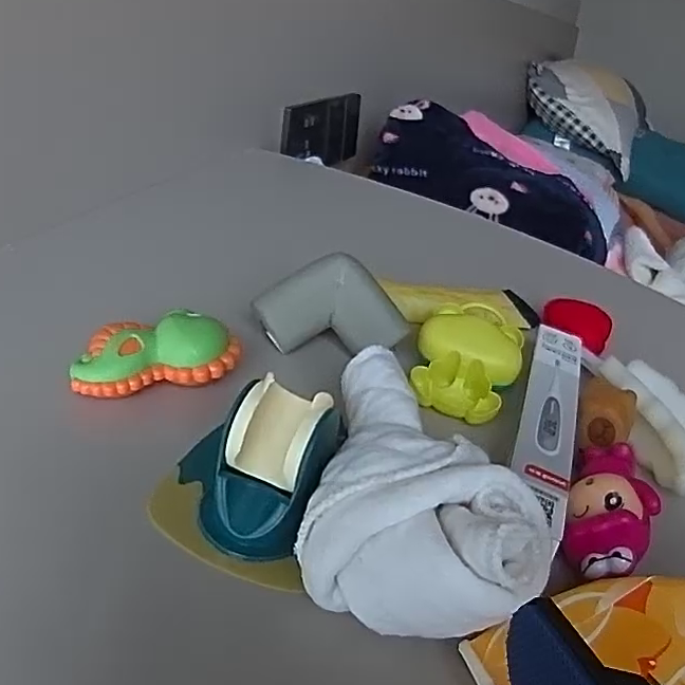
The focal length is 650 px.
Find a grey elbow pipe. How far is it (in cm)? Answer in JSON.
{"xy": [332, 293], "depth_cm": 32.1}
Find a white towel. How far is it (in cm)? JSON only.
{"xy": [431, 541], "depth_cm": 18.7}
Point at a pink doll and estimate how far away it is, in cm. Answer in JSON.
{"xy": [608, 532], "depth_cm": 21.6}
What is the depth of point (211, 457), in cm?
27.0
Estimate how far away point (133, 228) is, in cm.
44.0
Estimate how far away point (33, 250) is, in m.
0.407
